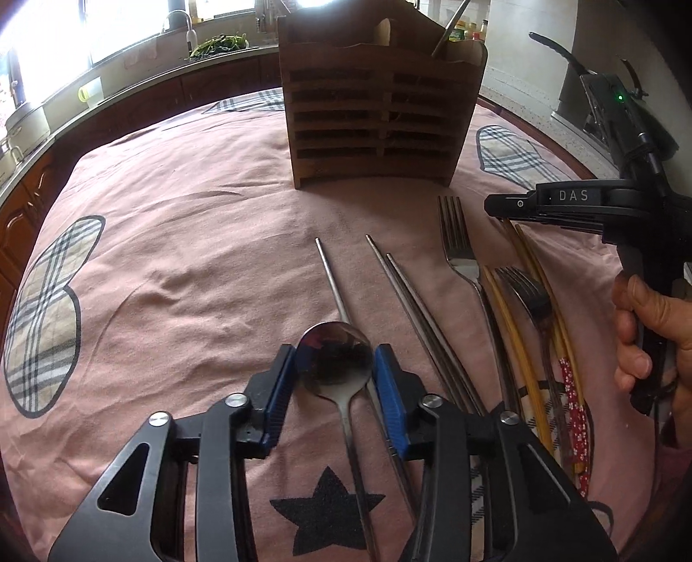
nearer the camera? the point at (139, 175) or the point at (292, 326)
the point at (292, 326)
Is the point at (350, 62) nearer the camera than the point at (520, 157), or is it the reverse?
the point at (350, 62)
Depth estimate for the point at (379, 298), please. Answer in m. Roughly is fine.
0.14 meters
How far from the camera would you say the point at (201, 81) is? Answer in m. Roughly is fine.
0.79 meters
